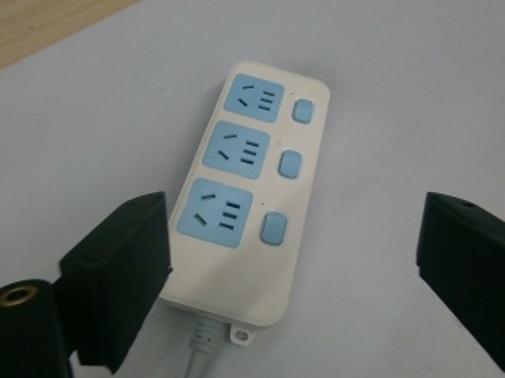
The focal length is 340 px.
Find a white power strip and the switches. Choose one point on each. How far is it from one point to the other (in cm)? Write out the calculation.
White power strip: pixel (248, 196), depth ≈ 19.3 cm
Switches: pixel (289, 164), depth ≈ 20.4 cm
Offset in the image plane ≈ 3.0 cm
Depth offset = 20.4 − 19.3 = 1.1 cm
Straight-line distance = √(offset in the image plane² + depth offset²) = √(3.0² + 1.1²) = 3.2 cm
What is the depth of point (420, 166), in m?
0.255
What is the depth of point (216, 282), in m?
0.171
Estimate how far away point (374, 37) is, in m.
0.311
